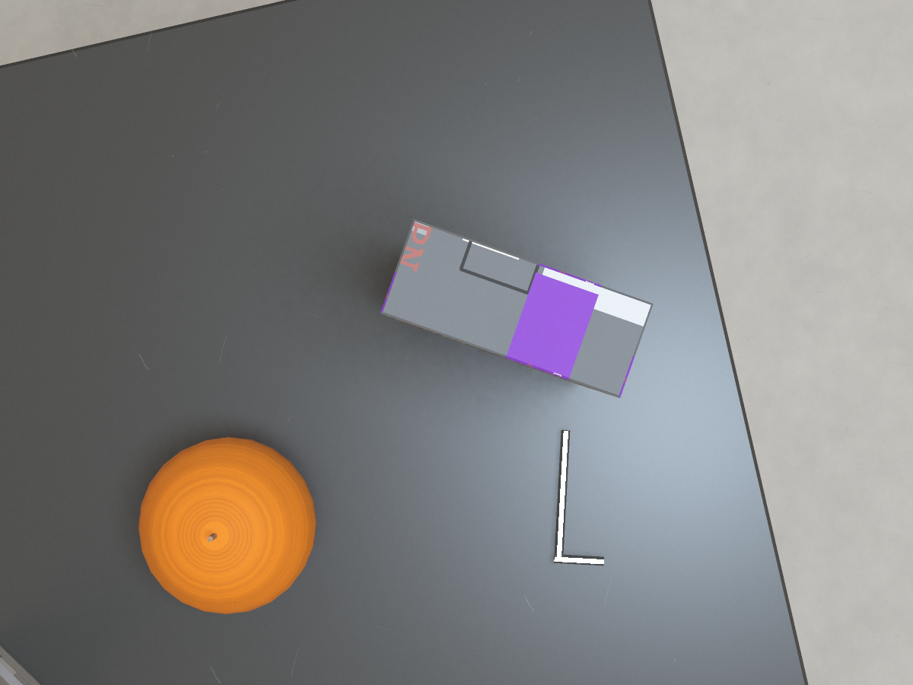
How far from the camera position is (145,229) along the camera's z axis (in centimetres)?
67.3

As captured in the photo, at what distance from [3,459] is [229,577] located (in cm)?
14.5

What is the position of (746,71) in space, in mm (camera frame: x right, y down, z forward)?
(285, -266, 1383)

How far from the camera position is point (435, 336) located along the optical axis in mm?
673

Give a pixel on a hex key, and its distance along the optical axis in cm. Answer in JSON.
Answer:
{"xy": [562, 511], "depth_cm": 66.9}

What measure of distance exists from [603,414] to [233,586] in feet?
0.632

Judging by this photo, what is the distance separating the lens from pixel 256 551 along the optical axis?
0.603 m

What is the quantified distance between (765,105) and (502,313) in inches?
37.37

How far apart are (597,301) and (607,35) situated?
21.4 cm

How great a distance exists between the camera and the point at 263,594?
616 mm

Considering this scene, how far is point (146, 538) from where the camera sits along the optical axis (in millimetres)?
613

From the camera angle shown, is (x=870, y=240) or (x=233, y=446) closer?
(x=233, y=446)

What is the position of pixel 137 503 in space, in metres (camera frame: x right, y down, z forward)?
(-0.152, 0.077, 0.672)

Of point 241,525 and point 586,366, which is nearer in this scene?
point 586,366

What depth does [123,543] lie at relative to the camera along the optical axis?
0.672m

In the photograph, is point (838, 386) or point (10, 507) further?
point (838, 386)

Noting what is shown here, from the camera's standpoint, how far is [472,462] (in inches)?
26.47

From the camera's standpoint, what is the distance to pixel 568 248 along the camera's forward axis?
0.673m
